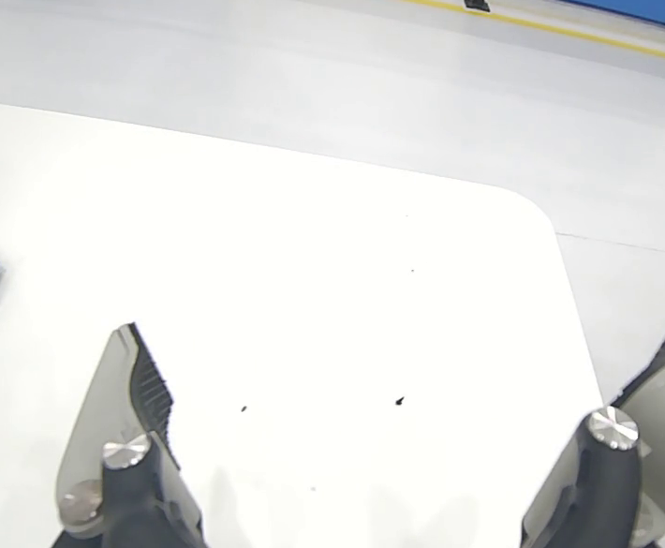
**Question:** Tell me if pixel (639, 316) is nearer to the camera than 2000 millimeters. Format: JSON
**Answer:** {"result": true}

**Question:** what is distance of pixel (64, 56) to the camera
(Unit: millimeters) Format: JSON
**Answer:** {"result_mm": 1814}

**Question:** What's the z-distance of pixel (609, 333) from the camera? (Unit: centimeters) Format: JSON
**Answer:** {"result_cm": 112.3}

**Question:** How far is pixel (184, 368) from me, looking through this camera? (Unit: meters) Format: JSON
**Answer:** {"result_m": 0.275}

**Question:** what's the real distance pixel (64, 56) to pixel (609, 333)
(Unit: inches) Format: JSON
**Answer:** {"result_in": 83.1}

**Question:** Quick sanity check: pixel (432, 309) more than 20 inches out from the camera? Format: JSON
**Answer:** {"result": false}

